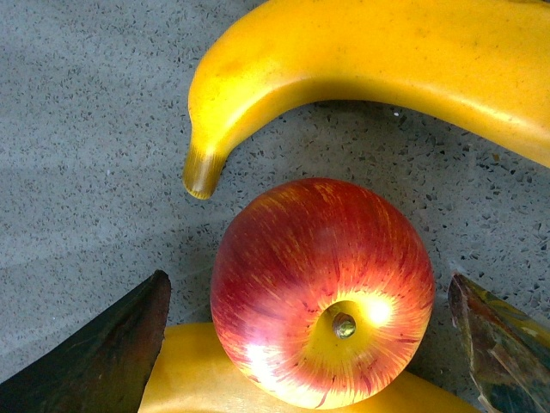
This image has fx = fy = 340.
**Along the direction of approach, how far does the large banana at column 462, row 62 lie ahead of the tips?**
2.9 cm.

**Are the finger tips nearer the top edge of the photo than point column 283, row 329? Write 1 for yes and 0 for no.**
1.

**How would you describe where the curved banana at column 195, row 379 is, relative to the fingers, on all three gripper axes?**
Left: 4.3 cm; down: 6.7 cm; forward: 1.4 cm.

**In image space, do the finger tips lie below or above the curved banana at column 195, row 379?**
Above.

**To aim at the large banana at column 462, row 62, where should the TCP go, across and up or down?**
Right: 4.6 cm; up: 5.7 cm.

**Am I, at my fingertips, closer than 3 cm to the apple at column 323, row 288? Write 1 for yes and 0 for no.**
1

